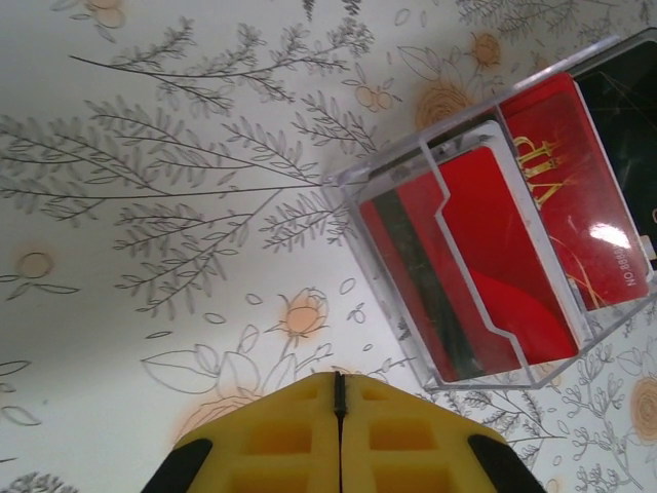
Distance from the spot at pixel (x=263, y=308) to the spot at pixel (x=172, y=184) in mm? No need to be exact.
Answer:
About 56 millimeters, straight-line.
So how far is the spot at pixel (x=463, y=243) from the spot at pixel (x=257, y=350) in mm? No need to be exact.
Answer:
86 millimeters or so.
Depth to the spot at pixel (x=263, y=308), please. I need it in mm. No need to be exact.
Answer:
Maybe 151 millimeters.
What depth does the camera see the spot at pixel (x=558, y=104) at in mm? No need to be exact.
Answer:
Its depth is about 145 millimeters.
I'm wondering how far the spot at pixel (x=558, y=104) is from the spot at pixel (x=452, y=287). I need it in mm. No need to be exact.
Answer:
It's about 77 millimeters.
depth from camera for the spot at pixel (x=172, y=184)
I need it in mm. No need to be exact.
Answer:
Maybe 141 millimeters.
